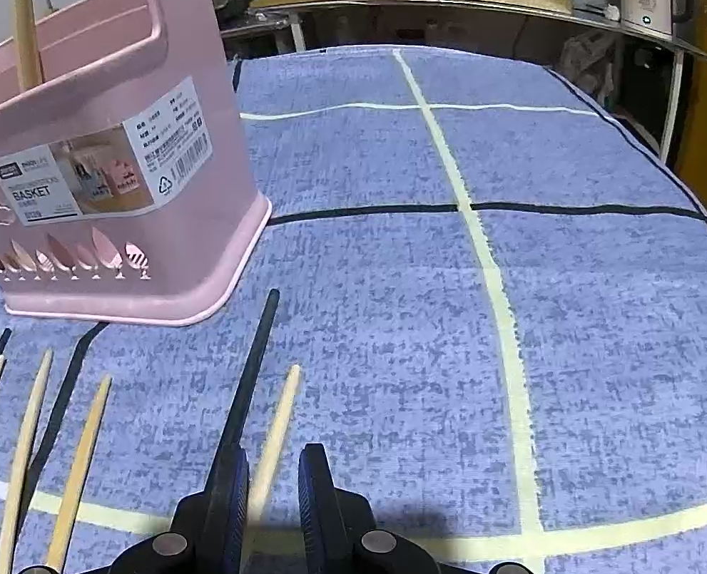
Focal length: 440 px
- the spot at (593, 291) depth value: 16.4 cm
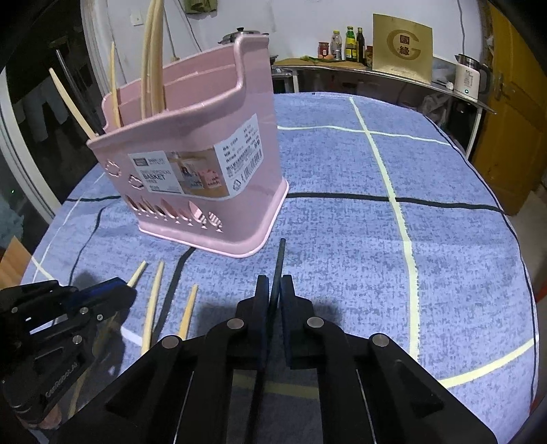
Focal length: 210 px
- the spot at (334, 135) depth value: 25.9 cm
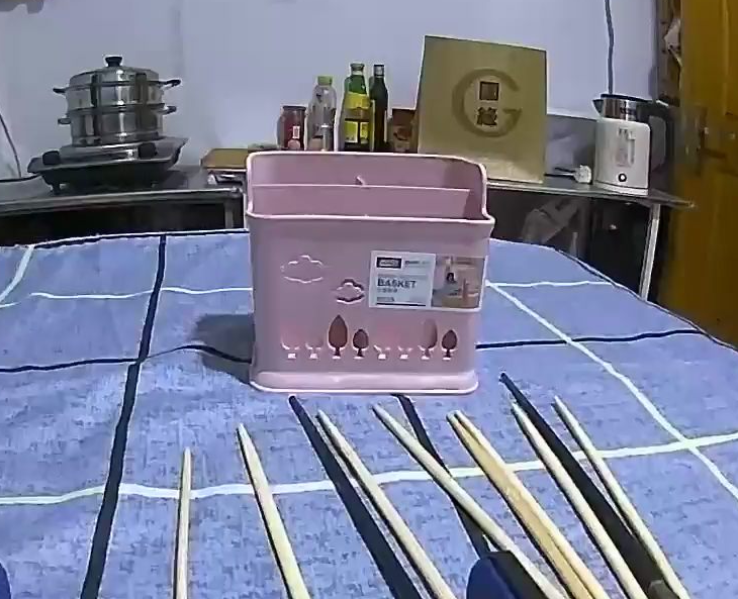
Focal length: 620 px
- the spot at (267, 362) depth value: 37.9 cm
